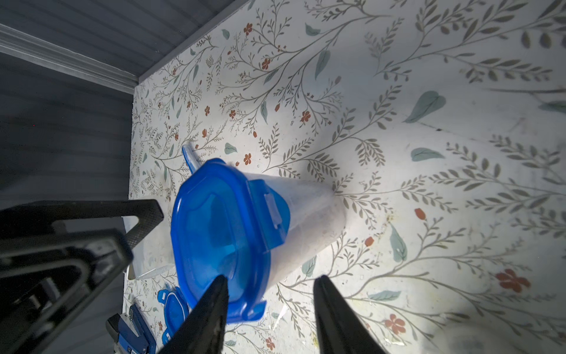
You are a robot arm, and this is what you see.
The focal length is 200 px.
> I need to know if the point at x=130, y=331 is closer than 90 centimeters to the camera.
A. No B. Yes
B. Yes
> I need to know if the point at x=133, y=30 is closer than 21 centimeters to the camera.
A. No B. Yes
A. No
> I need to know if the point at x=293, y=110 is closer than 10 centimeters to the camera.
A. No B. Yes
A. No
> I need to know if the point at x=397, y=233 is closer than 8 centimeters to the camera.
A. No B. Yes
A. No
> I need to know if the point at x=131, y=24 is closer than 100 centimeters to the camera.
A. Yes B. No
A. Yes
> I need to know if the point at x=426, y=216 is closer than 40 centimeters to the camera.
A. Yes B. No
A. Yes
